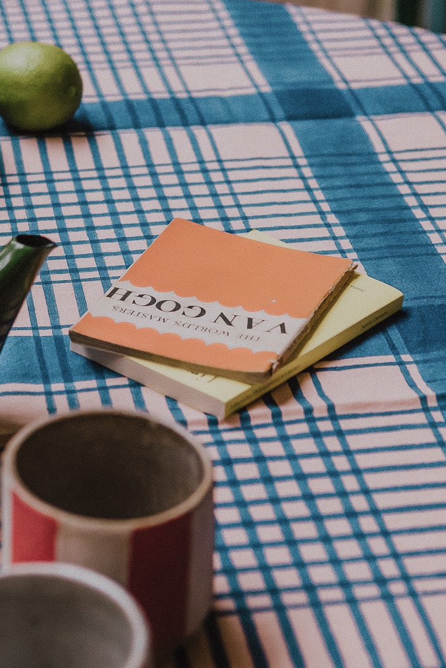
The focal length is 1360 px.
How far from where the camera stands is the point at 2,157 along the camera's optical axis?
107cm

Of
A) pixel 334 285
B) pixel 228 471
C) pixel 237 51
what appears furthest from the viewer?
pixel 237 51

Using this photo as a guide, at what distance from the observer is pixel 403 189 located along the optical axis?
3.47 ft

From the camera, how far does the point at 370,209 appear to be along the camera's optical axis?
40.4 inches

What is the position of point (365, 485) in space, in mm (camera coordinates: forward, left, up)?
(745, -77, -82)

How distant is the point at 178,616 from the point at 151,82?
27.4 inches

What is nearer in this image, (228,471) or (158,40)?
(228,471)

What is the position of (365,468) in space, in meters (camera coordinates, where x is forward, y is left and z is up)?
(0.76, -0.08, -0.07)

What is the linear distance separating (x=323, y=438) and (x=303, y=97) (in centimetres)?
50

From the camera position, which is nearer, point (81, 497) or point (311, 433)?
point (81, 497)

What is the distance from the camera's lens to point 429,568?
0.69 m

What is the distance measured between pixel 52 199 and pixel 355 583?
1.46ft

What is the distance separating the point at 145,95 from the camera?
1.19m

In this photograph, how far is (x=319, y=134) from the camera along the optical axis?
3.73ft

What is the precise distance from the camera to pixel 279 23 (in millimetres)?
1354

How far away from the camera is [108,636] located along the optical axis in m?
0.54

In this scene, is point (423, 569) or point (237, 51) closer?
point (423, 569)

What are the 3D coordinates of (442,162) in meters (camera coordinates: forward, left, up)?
(1.10, -0.18, 0.14)

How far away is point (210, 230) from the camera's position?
0.95 meters

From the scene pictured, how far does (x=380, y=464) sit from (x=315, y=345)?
0.35ft

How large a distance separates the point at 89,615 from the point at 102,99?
0.71 meters

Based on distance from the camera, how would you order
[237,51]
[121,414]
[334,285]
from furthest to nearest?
[237,51], [334,285], [121,414]

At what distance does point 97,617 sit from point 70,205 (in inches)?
20.2
